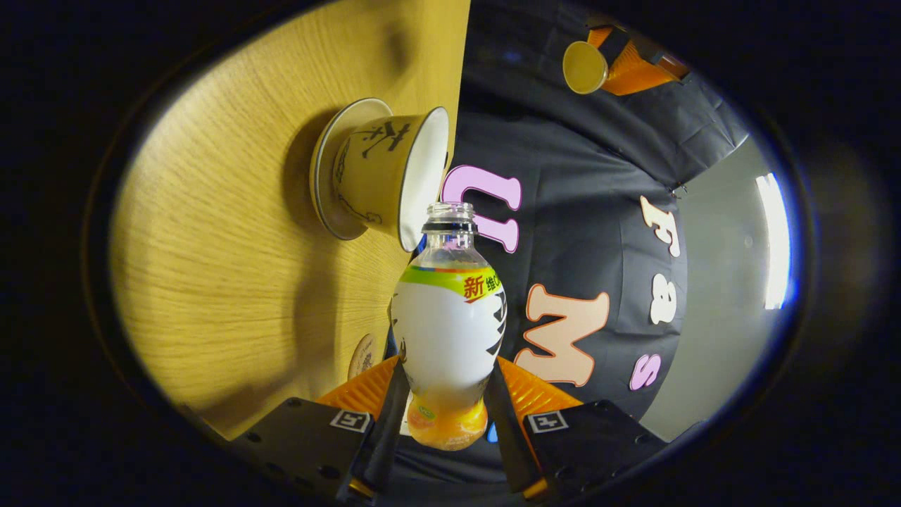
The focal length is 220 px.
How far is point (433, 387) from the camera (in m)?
0.099
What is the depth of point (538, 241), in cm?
68.1
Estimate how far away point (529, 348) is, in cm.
59.8
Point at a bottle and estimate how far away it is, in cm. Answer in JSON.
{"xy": [448, 301], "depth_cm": 9.3}
